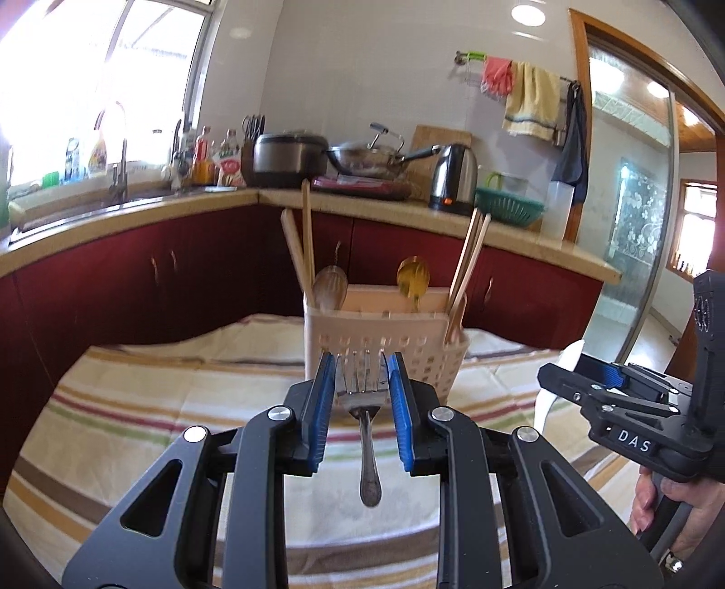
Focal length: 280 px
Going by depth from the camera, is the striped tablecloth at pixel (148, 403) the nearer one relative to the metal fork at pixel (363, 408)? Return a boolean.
false
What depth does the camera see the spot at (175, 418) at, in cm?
approximately 24.5cm
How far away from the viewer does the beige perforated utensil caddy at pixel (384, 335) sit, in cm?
approximately 25.4cm
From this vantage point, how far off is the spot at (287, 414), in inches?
approximately 3.0in
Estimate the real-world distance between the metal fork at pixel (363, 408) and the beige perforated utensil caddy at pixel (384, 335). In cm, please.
approximately 14.1cm
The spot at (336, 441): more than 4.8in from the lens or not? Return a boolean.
true
